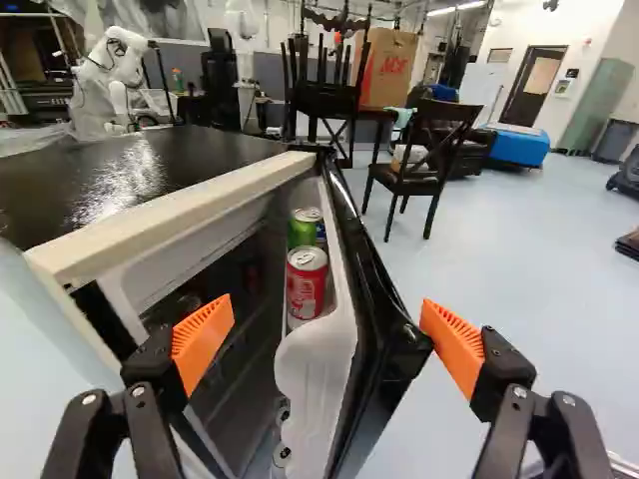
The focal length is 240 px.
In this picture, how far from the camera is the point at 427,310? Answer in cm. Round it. The distance between the lens and the point at 427,310 is 16 centimeters.
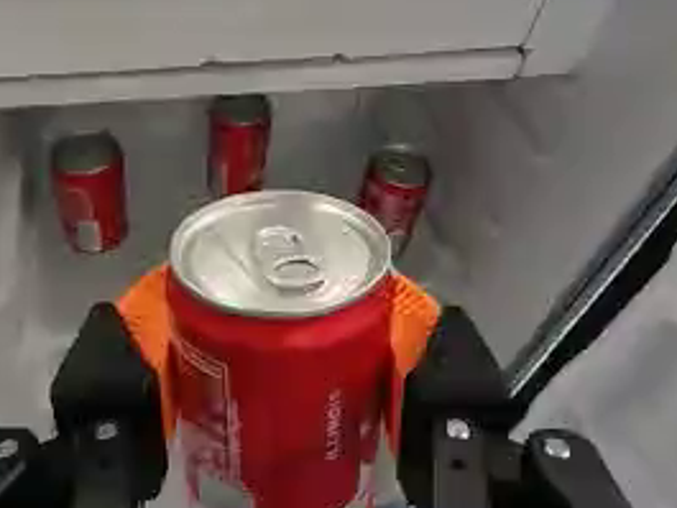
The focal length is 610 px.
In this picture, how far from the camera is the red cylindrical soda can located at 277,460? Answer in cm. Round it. The distance between the lens and the red cylindrical soda can located at 277,460 is 15 centimeters.
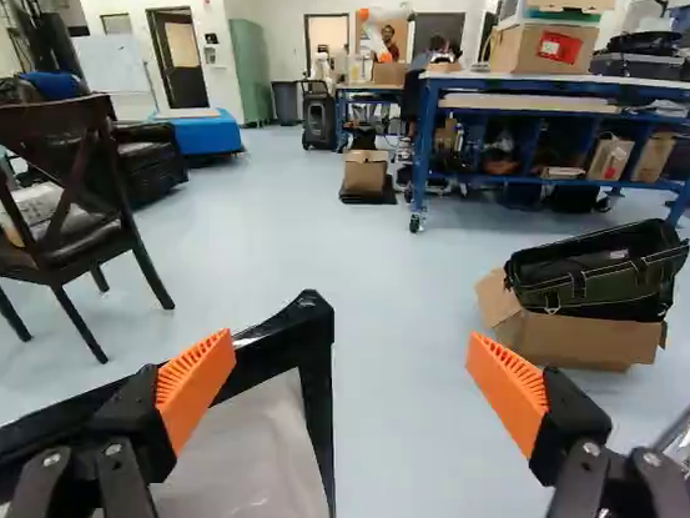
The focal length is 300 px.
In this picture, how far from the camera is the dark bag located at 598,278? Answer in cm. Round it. The distance between the lens and the dark bag located at 598,278 is 93 centimeters.
